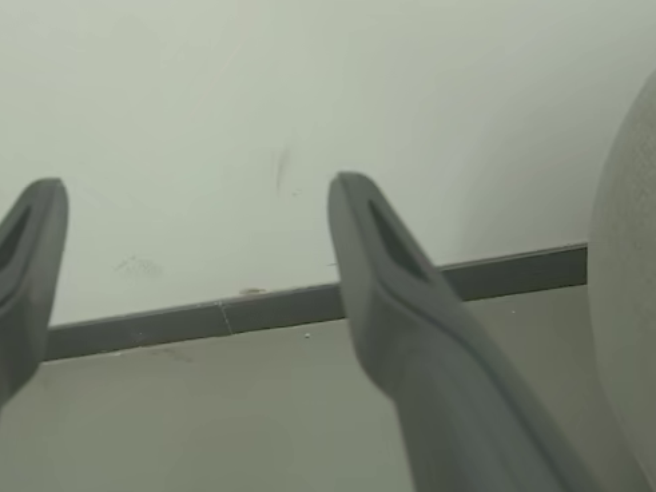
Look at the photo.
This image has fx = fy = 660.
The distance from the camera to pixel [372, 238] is 10.1 cm.
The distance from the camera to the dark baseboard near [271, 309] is 74.6 cm.
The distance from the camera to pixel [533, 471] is 7.2 cm.
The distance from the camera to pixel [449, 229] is 69.6 cm.
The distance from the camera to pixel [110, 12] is 53.3 cm.
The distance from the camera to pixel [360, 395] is 67.7 cm.
